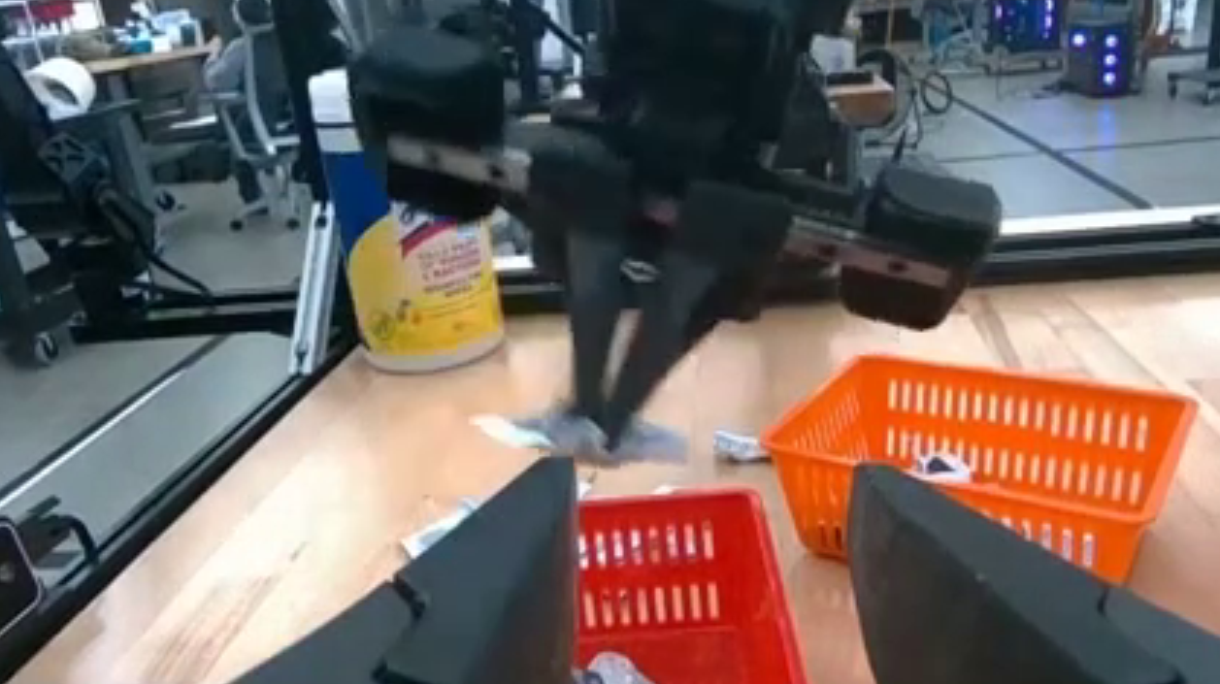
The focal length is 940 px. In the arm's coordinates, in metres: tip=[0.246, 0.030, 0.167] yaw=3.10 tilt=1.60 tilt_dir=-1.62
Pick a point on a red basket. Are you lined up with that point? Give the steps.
Red basket: at (682, 583)
Spot straight below the gripper: below the picture
Offset right in the picture ~ -0.001 m
Offset up in the picture ~ 0.235 m
Picture right, in the arm's axes = (cos(yaw), sin(yaw)) = (cos(3.10), sin(3.10)) = (-0.999, 0.042)
Picture up, in the arm's axes = (-sin(yaw), cos(yaw)) = (-0.042, -0.999)
Move = offset right * picture right + offset up * picture up = -0.001 * (-0.999, 0.042) + 0.235 * (-0.042, -0.999) = (-0.009, -0.235) m
New position = tip + move = (0.246, 0.030) + (-0.009, -0.235) = (0.237, -0.205) m
Length of the move = sqrt((-0.009)**2 + (-0.235)**2) = 0.235 m
Lined up (within 0.02 m)? 0.235 >= 0.02, so no
